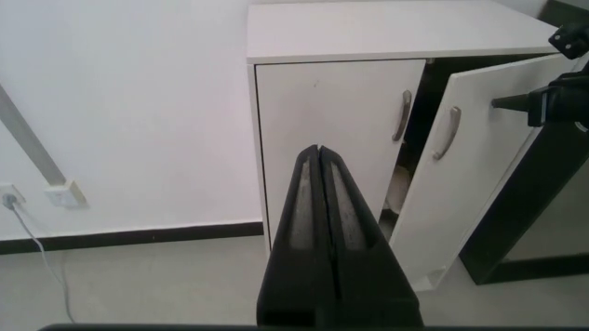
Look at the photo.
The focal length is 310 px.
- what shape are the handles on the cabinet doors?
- They're slim bars with a curved, bow-like shape.
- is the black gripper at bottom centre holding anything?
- No, nothing visible is held in it.
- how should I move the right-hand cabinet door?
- Swing it gently along its hinge arc rather than pulling it straight out, and keep clear of the other black arm beside it.
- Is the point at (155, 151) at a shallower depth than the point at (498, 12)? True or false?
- False.
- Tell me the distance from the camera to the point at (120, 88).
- ~68.1cm.
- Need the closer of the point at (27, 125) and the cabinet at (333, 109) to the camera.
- The cabinet at (333, 109).
